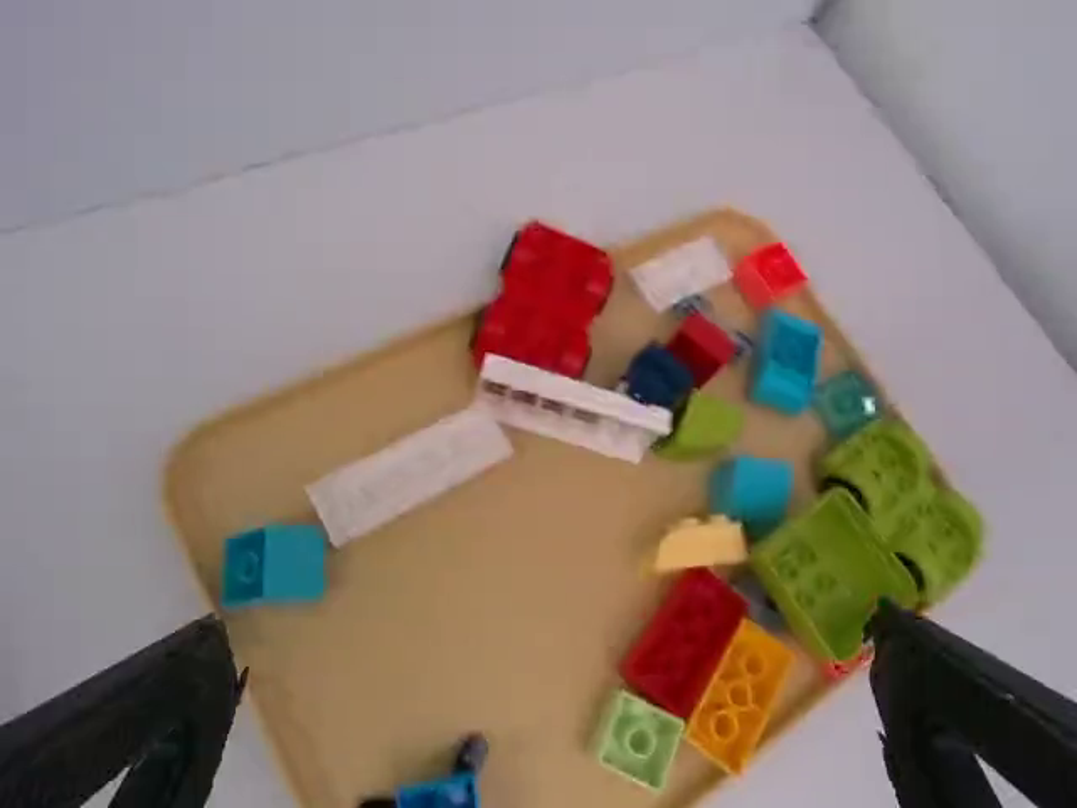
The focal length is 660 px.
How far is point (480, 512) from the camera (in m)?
0.33
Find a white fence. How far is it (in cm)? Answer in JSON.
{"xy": [574, 409], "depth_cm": 33.8}
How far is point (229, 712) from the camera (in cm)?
9.3
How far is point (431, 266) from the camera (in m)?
0.38
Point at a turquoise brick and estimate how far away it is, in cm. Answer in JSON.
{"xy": [285, 568], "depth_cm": 28.2}
